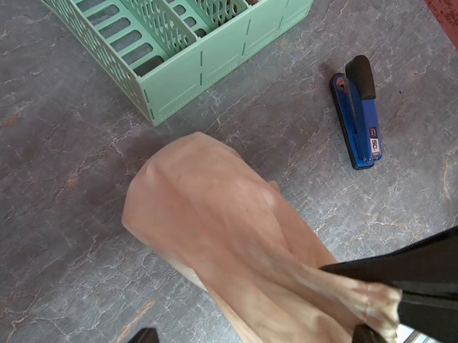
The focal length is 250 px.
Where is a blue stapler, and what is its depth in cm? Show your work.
Position in the image: (357, 114)
Edge pixels: (339, 116), (376, 109)
Size in the image = √((376 − 339)² + (116 − 109)²) = 38 px
Real size ≈ 5.6 cm
Depth = focal length × real size ÷ size in the image = 250 × 5.6 ÷ 38 = 36.8 cm
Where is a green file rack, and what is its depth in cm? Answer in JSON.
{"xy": [173, 65], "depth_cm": 26.9}
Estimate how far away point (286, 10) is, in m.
0.366
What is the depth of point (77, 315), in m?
0.271
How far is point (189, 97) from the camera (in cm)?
34.2
